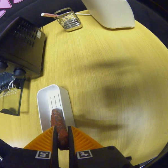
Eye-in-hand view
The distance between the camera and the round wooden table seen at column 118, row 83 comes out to 208 millimeters.
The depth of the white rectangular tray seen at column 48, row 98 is 237 millimeters.
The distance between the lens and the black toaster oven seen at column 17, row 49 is 182 millimeters.
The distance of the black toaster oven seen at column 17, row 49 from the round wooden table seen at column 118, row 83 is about 277 millimeters.
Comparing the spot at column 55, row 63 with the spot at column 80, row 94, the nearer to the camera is the spot at column 80, row 94.
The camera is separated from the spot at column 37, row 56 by 262 millimeters.
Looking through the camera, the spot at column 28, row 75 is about 248 millimeters away.
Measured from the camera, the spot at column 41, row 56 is 285 millimeters away.
